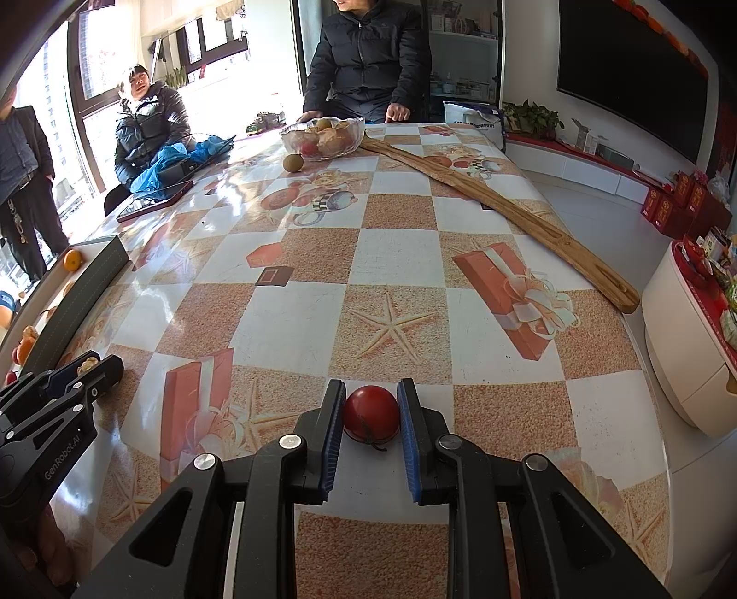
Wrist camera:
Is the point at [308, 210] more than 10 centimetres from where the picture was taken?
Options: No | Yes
Yes

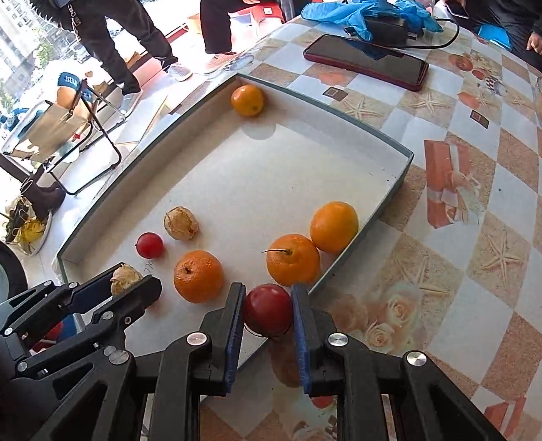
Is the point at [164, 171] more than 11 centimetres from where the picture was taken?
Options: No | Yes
Yes

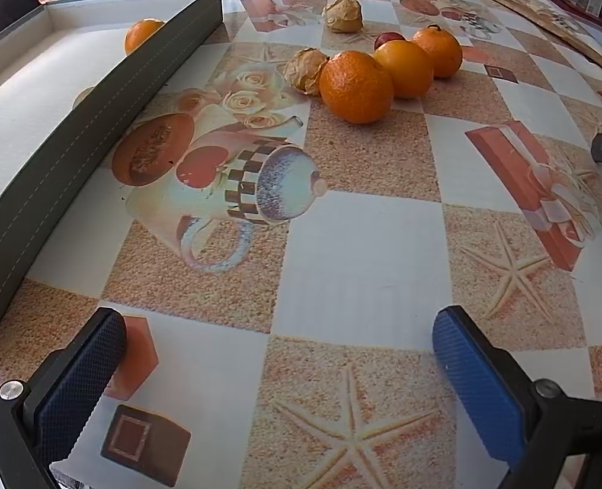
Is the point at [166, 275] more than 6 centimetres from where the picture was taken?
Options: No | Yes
Yes

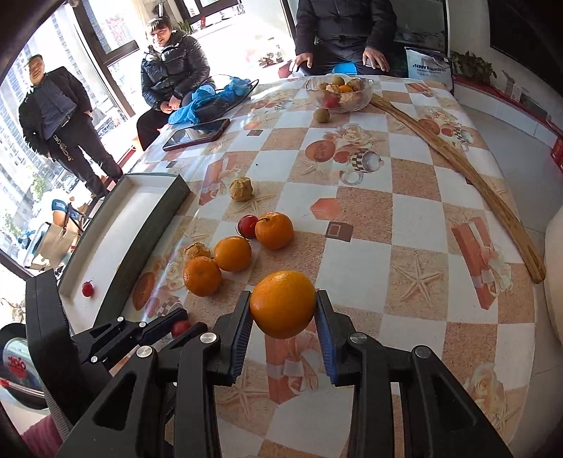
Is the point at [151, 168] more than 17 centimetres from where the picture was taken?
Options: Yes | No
Yes

